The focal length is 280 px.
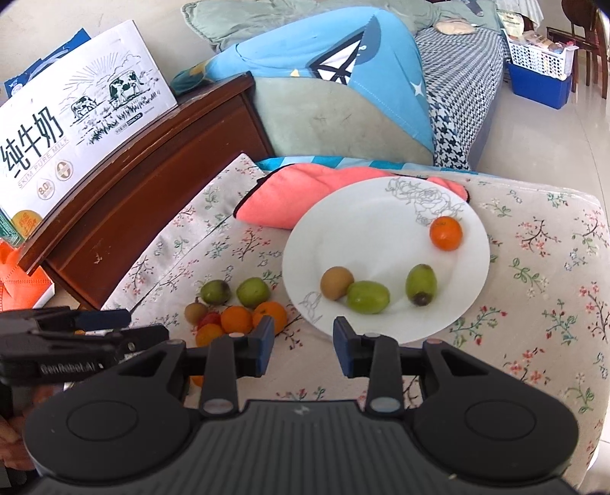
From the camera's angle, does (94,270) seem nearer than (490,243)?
No

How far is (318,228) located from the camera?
316 mm

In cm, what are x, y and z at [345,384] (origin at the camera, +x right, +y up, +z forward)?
(3.5, -10.0, 20.4)

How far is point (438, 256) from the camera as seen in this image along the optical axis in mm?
247

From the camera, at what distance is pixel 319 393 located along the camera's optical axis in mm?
206

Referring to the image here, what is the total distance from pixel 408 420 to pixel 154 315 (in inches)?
14.29

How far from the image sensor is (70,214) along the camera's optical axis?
0.29 metres

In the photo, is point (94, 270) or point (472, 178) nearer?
point (472, 178)

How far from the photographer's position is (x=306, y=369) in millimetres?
224

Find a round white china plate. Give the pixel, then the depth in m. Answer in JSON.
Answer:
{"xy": [384, 229], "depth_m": 0.292}

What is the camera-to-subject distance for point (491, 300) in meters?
0.20

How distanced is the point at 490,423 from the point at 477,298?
0.665 ft

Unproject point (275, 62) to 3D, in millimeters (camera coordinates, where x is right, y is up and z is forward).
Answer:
(-40, 318, 386)

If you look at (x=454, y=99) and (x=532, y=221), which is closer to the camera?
(x=532, y=221)

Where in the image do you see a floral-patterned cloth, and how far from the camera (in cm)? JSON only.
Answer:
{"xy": [533, 267], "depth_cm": 20.5}

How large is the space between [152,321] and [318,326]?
23.4 centimetres

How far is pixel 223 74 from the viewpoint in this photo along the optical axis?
1.564ft

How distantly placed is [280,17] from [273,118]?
0.53 m

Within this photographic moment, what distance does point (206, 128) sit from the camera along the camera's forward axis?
1.409 feet
